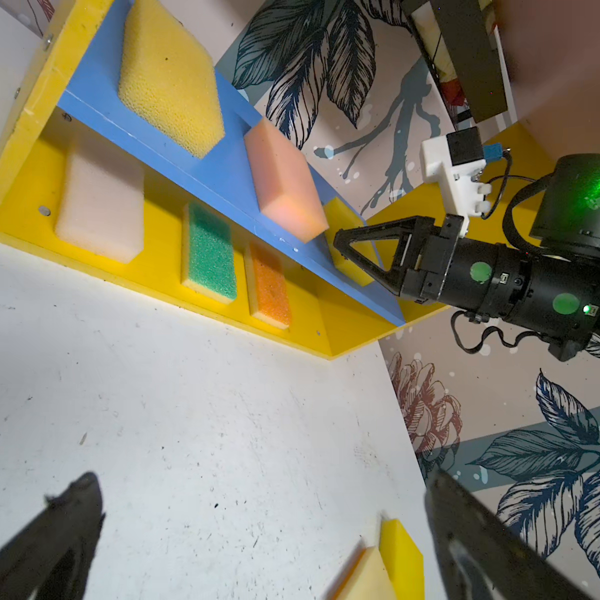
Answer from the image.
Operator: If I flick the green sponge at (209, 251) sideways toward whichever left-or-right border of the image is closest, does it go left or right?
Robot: left
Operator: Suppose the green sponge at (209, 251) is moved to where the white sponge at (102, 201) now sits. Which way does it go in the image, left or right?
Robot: left
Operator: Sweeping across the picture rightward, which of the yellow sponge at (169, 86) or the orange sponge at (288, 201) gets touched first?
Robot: the yellow sponge
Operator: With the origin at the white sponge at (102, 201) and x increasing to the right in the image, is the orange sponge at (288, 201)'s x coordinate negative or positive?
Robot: positive
